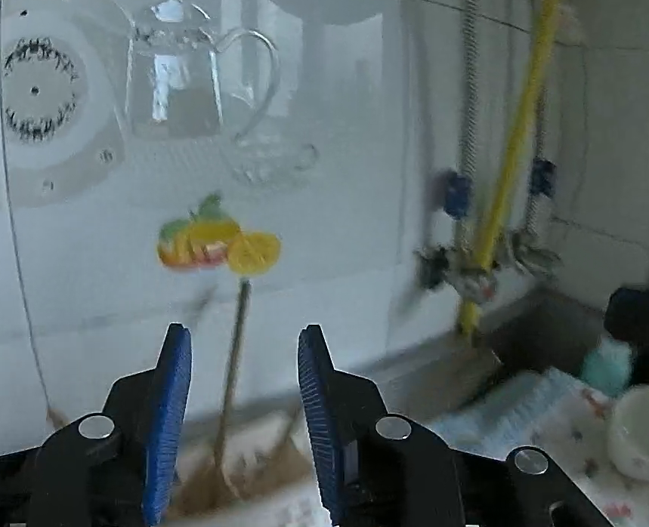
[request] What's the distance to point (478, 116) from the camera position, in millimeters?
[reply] approximately 464 millimetres
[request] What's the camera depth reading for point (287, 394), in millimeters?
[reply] approximately 422 millimetres
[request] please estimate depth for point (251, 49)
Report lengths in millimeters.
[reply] approximately 302 millimetres
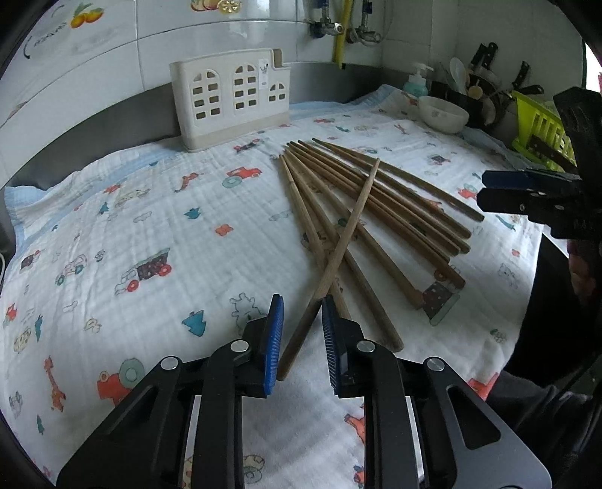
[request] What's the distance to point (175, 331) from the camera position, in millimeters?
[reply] approximately 118 millimetres
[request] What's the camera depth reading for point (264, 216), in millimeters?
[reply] approximately 192 millimetres
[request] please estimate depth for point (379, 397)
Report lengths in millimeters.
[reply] approximately 51 millimetres
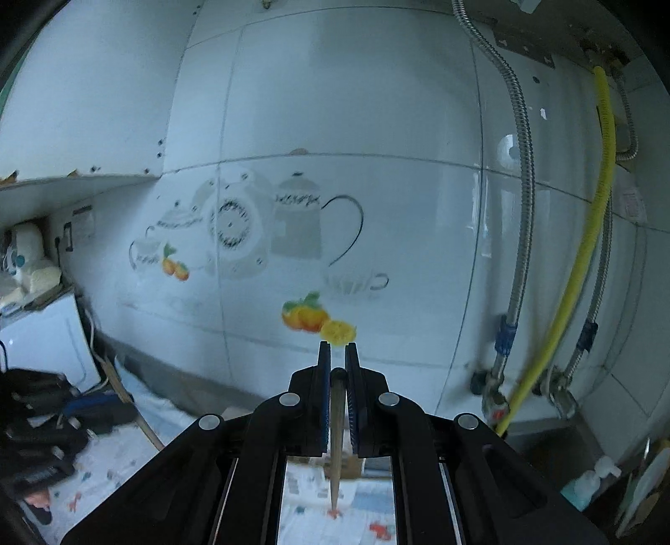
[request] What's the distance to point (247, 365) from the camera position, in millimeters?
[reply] approximately 373 millimetres
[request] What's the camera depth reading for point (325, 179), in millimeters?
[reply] approximately 276 millimetres
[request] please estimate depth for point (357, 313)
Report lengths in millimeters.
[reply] approximately 312 millimetres
